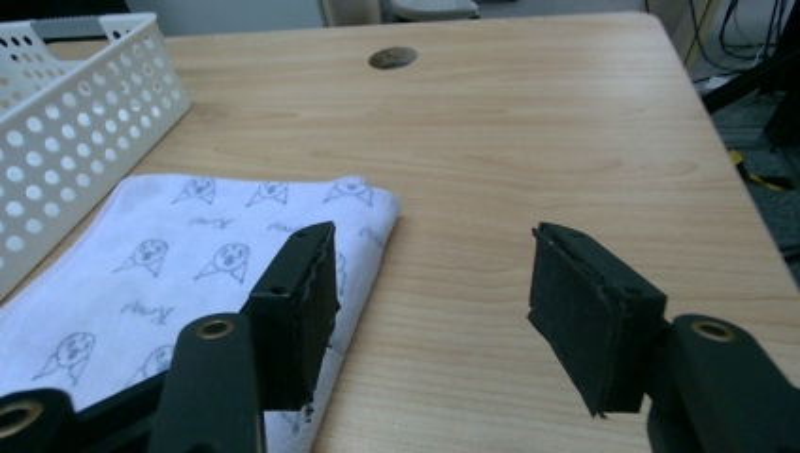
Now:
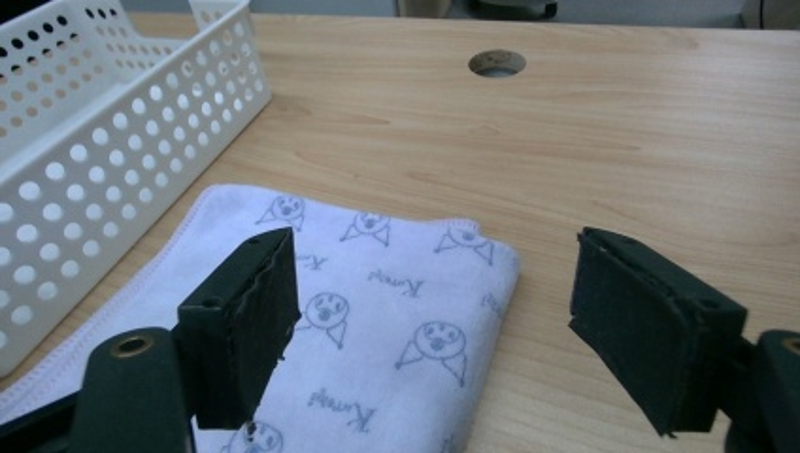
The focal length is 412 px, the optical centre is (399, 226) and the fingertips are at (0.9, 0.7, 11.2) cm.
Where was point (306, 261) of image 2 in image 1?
[214, 223]
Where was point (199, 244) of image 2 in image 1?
[119, 224]
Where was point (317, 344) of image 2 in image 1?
[223, 282]
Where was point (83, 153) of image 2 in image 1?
[0, 154]
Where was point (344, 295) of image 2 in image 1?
[246, 243]
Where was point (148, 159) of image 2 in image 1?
[67, 160]
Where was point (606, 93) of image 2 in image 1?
[482, 72]
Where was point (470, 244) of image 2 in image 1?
[353, 192]
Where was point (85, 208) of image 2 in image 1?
[6, 205]
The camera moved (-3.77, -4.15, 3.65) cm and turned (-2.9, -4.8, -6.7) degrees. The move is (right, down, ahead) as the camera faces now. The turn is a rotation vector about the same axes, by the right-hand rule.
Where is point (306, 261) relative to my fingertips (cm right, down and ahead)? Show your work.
In image 1: (214, 223)
Lens distortion: small
With the camera's turn undone = (214, 223) rotated by (2.9, 4.8, 6.7) degrees = (256, 184)
Parallax in y = 184 - 261 = -77 px
Pixels from centre = 184 - 226 = -42 px
Depth = (focal length × move down - pixels from centre × move ahead) / parallax = (412 × (-4.15) - (-42) × 3.65) / (-77) = (-1709.8 - (-153.3)) / (-77) = -1556.5 / (-77) = 20.2 cm
Right of the camera = (x - centre x) × depth / focal length = (306 - 399) × 20.2 / 412 = -4.6 cm
Down from the camera = (y - centre y) × depth / focal length = (261 - 226) × 20.2 / 412 = 1.7 cm
From the fingertips = (right, down, depth) - fingertips = (-4.6, 1.7, 20.2) - (0.9, 0.7, 11.2) = (-5.5, 1.0, 9.0) cm
Between the fingers? no
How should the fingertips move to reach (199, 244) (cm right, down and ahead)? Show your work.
In image 1: (119, 224)
Lens distortion: small
With the camera's turn undone = (119, 224) rotated by (2.9, 4.8, 6.7) degrees = (169, 175)
Parallax in y = 175 - 244 = -69 px
Pixels from centre = 175 - 226 = -51 px
Depth = (focal length × move down - pixels from centre × move ahead) / parallax = (412 × (-4.15) - (-51) × 3.65) / (-69) = (-1709.8 - (-186.15)) / (-69) = -1523.65 / (-69) = 22.1 cm
Right of the camera = (x - centre x) × depth / focal length = (199 - 399) × 22.1 / 412 = -10.7 cm
Down from the camera = (y - centre y) × depth / focal length = (244 - 226) × 22.1 / 412 = 1.0 cm
From the fingertips = (right, down, depth) - fingertips = (-10.7, 1.0, 22.1) - (0.9, 0.7, 11.2) = (-11.6, 0.3, 10.9) cm
Between the fingers? no
